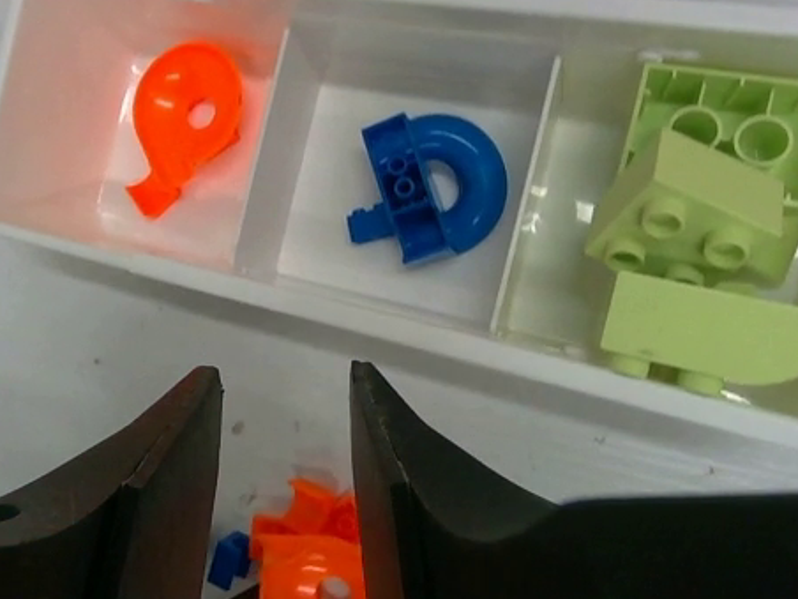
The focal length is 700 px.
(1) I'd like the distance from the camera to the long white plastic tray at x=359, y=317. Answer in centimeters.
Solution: Maybe 19.0 cm.
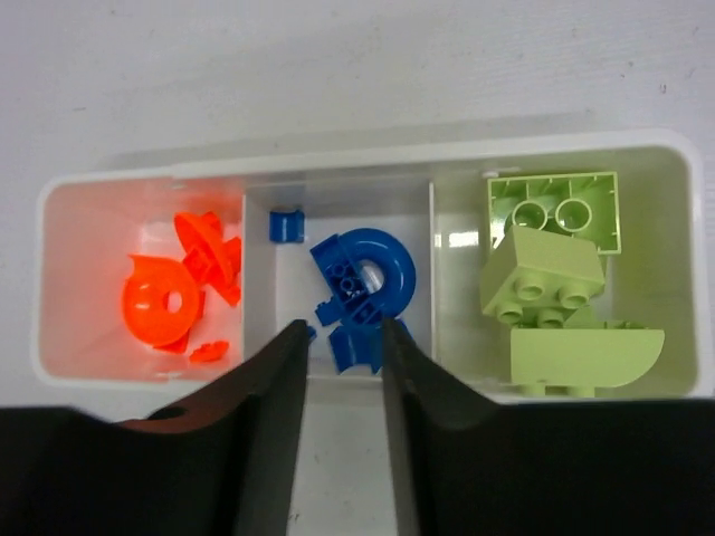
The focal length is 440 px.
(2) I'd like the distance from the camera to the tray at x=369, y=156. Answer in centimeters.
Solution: Maybe 17.0 cm.
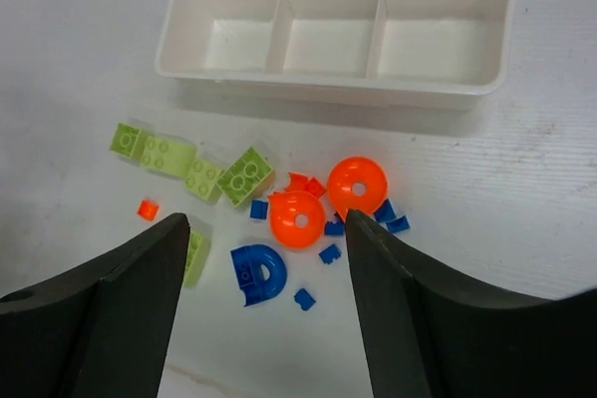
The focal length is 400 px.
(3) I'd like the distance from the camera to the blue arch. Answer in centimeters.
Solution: Maybe 33.3 cm.
